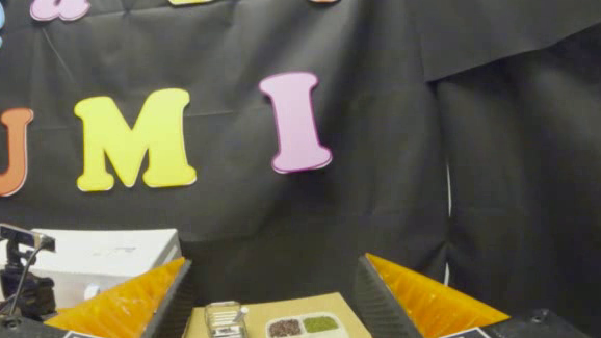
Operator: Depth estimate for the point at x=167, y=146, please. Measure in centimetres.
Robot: 87.0 centimetres
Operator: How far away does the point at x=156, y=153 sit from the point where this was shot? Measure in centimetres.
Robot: 86.2 centimetres
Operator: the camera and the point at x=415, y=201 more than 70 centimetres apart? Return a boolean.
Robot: True
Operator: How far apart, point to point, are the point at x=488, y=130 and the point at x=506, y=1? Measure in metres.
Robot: 0.393 metres
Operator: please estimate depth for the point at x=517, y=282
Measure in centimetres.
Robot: 73.9 centimetres
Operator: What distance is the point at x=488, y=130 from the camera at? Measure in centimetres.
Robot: 82.0 centimetres
